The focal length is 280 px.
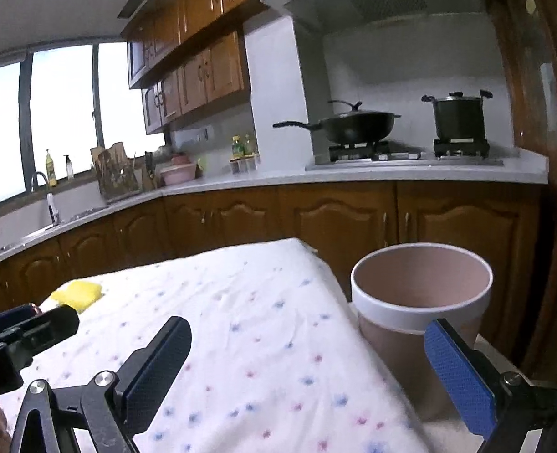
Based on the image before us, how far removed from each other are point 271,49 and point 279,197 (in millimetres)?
794

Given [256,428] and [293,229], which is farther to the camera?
[293,229]

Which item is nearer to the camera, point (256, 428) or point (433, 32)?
point (256, 428)

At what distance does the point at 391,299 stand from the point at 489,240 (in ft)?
1.52

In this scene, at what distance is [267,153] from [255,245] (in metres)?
0.91

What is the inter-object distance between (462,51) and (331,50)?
683 millimetres

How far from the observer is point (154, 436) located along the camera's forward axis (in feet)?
0.59

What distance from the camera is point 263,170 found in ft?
4.86

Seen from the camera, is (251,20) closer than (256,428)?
No

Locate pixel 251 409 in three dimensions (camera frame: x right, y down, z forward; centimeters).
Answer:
(-2.7, 15.8, 20.6)

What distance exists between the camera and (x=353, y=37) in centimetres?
117.3

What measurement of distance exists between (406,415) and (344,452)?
0.06 m

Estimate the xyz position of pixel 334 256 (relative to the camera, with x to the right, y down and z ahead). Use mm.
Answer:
(199, 108, 985)

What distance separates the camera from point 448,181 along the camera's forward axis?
0.68 meters

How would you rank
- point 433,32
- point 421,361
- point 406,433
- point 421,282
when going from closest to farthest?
point 406,433 < point 421,361 < point 421,282 < point 433,32

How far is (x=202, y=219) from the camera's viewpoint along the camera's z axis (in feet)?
4.62

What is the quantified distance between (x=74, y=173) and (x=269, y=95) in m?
1.53

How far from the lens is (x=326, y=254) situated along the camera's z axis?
3.298ft

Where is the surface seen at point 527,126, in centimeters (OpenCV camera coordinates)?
(98.9, -42.9, 74.3)

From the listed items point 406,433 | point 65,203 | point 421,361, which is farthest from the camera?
point 65,203

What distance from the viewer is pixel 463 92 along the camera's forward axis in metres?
0.96

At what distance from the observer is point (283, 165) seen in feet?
4.56

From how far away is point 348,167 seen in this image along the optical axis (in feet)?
3.09
